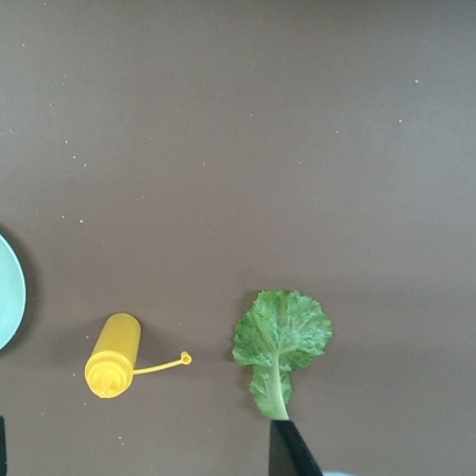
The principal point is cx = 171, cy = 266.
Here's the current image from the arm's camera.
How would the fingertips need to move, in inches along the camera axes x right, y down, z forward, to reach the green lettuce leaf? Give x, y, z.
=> 5.8, 1.0, 15.5
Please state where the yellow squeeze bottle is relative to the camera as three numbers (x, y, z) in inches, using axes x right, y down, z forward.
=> -2.2, 3.4, 17.1
